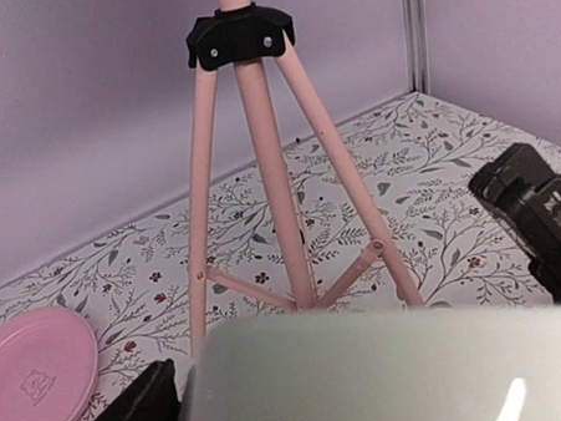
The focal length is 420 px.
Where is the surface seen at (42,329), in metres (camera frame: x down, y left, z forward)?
(0.153, 0.298, 0.465)

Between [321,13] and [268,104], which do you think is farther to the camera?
[321,13]

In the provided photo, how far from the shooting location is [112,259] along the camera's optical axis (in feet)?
1.875

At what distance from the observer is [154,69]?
577 millimetres

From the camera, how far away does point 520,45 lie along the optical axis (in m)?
0.593

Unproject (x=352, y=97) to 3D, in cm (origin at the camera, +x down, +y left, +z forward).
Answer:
(-21.5, -13.7, 78.2)

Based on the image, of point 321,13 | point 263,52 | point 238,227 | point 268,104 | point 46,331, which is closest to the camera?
point 263,52

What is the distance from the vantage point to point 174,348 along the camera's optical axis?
43.3 centimetres

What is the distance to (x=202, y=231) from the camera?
0.283m

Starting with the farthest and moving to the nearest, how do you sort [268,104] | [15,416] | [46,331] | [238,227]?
[238,227], [46,331], [15,416], [268,104]

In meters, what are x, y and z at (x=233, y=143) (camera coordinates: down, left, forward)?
(-0.110, 0.079, 0.698)

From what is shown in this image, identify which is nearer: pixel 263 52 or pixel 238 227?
pixel 263 52

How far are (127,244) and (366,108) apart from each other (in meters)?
0.508

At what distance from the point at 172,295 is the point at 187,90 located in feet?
1.012

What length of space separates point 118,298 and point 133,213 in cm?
18.8

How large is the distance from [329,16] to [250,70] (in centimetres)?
50.9

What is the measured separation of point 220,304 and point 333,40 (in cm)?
49.8

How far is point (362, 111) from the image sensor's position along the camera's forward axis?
786mm

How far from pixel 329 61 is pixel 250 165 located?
9.16 inches

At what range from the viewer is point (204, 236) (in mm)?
285

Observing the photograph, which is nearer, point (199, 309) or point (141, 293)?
point (199, 309)

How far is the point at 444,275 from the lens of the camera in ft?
1.425

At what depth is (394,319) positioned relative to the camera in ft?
0.202
